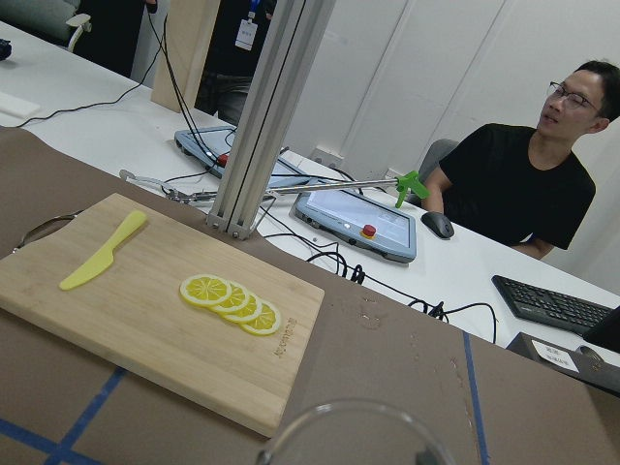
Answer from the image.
depth check: point (483, 448) vs point (502, 133), which is farther
Format: JSON
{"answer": "point (502, 133)"}
Let me know the depth of point (323, 177). Answer in inches. Format: JSON
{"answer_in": 47.0}
Point (483, 448) from point (71, 112), distance, in inches? Format: JSON
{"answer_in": 41.8}
Check which of point (195, 224) and point (173, 123) is farther from the camera. Format: JSON
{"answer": "point (173, 123)"}
Now determine: point (470, 148) or point (71, 112), which is farther from the camera? Format: JSON
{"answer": "point (470, 148)"}
Give an estimate of the distance between point (195, 224) and point (502, 133). Answer in inches. Format: JSON
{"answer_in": 49.7}
Could you work out the distance between point (173, 123) and point (323, 177), in inches? Format: JSON
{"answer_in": 16.8}
